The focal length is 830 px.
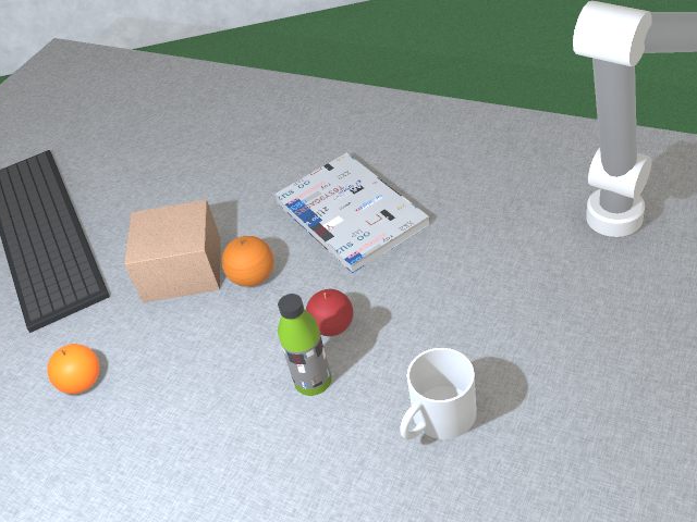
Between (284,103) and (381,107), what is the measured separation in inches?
7.47

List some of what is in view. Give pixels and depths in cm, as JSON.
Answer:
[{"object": "keyboard", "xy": [44, 241], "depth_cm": 138.3}, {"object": "book", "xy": [351, 211], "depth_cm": 131.8}, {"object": "bottle", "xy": [303, 347], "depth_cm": 103.5}, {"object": "box", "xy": [173, 251], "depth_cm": 121.1}]

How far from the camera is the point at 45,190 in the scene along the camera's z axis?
1475mm

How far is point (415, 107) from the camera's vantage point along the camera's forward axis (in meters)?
1.514

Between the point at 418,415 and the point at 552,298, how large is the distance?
278 millimetres

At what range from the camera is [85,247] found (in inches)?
53.49

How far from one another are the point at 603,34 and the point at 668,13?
10.8 centimetres

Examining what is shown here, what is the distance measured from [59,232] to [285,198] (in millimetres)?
388

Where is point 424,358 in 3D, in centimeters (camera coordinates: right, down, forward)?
(9.4, 12.1, 103.5)

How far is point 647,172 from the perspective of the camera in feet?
3.862

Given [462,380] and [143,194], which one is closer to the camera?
[462,380]

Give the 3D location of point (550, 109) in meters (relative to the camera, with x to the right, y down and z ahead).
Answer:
(0.657, -0.494, 2.727)

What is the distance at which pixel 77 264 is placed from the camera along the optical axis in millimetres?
1332

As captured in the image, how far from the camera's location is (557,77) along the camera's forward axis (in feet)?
9.315

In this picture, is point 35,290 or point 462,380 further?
point 35,290

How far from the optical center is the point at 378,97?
5.089ft

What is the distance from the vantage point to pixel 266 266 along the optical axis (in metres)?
1.227

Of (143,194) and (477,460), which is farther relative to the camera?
(143,194)
